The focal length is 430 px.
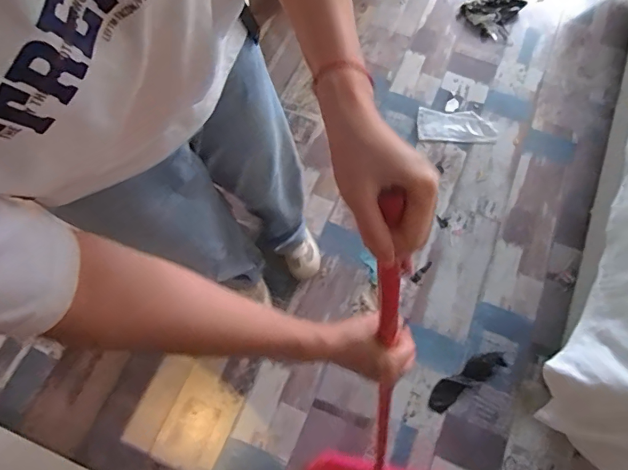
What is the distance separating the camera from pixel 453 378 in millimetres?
1149

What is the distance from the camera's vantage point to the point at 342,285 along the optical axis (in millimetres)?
1251

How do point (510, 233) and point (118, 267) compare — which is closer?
point (118, 267)

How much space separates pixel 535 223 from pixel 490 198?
0.150 metres

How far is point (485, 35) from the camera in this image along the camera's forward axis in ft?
5.062

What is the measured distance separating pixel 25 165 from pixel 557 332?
4.079 feet

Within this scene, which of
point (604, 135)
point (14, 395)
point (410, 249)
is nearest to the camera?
point (410, 249)

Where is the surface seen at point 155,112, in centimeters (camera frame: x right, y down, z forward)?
(-11.7, -9.2, 32.3)

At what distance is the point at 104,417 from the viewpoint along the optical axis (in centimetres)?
115.3

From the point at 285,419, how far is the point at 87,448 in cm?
49.5

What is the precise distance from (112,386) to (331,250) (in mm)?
694

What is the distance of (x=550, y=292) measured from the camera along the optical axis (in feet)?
3.879

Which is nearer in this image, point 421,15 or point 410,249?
point 410,249

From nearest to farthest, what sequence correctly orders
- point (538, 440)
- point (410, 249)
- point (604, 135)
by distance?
point (410, 249) → point (538, 440) → point (604, 135)

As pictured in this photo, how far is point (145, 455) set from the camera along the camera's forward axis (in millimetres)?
1133

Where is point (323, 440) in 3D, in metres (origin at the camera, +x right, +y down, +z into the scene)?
(0.028, 0.518, 1.095)

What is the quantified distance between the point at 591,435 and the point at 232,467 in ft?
2.667

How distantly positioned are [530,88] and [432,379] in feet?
3.456

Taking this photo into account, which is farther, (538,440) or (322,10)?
(538,440)

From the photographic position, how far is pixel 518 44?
1.495 meters

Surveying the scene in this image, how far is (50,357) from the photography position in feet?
3.943

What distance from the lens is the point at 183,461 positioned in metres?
1.109

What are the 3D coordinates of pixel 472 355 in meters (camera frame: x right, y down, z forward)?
(0.439, 0.331, 1.162)
